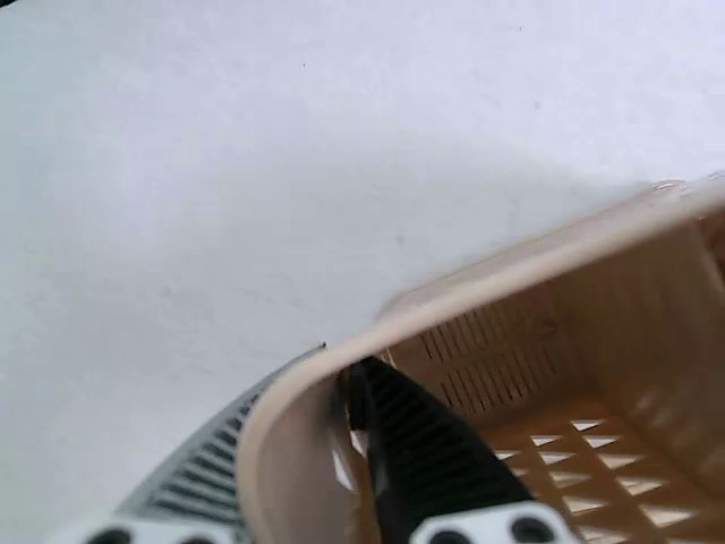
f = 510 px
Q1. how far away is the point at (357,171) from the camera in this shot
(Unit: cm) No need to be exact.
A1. Close to 21 cm.

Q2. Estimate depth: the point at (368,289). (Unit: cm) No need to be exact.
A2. Roughly 21 cm.

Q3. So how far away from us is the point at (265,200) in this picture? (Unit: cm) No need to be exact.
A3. About 22 cm.

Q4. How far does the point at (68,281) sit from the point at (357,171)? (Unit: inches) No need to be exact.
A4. Around 5 in, point to point.

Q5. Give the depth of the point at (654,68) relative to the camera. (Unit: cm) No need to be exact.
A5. Maybe 20 cm.

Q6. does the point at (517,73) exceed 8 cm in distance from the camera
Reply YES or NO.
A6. YES

